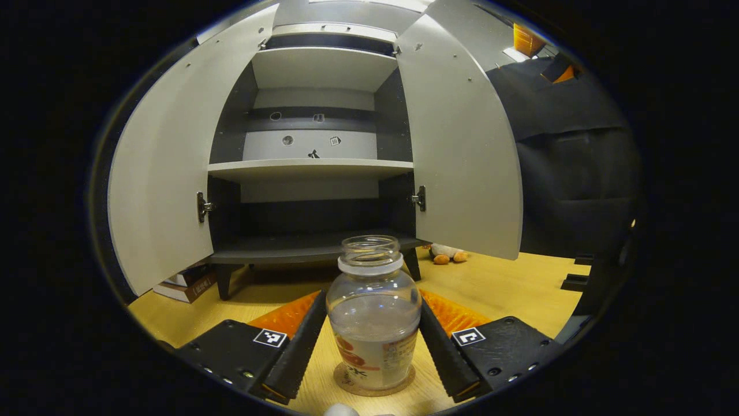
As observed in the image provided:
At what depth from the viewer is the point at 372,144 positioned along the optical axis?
664 mm

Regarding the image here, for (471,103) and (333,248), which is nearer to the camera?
(471,103)

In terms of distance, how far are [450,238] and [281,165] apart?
1.142 ft

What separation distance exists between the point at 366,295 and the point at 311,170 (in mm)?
345

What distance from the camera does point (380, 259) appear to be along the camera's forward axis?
10.8 centimetres

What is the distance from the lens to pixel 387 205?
0.573m

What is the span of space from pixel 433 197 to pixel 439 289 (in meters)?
0.247

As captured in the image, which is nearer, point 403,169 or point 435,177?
point 435,177

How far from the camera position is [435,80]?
0.954 feet

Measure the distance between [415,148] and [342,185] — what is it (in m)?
0.293

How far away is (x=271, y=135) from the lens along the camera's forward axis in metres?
0.519

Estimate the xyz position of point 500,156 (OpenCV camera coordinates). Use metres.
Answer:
(0.180, -0.088, 0.209)

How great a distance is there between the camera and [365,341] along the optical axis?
0.091 m

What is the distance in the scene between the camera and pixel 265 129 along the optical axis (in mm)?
506

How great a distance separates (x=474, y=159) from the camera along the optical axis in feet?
0.840

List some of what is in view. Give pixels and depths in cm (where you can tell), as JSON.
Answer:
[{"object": "bottle", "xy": [373, 315], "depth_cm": 9.5}, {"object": "wooden worktop", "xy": [508, 289], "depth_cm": 33.1}, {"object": "cabinet", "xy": [312, 167], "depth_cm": 35.5}, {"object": "round cork coaster", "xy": [346, 382]}]

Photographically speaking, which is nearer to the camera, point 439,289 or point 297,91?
point 439,289

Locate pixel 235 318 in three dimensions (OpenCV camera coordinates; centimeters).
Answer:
(-28.2, 24.9, 23.8)
